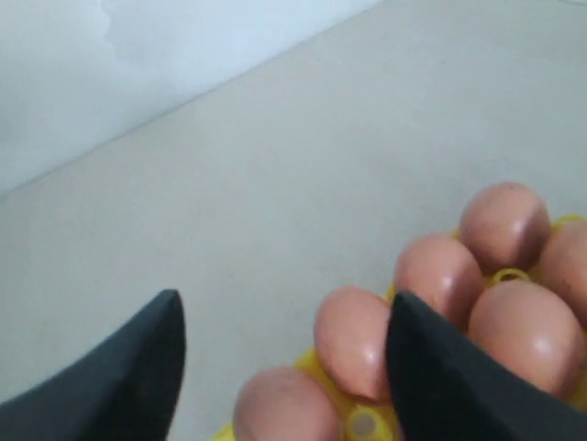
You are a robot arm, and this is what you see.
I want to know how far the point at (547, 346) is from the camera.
That's 162 millimetres.

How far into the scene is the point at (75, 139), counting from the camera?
Its depth is about 610 millimetres.

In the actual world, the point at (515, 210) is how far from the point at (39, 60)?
Best guess: 549 millimetres.

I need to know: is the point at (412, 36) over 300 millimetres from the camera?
Yes

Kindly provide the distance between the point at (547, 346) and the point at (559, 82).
The distance is about 308 millimetres.

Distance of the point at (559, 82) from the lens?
391 millimetres, roughly.

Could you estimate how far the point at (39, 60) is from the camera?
The point at (39, 60) sits about 542 millimetres away.

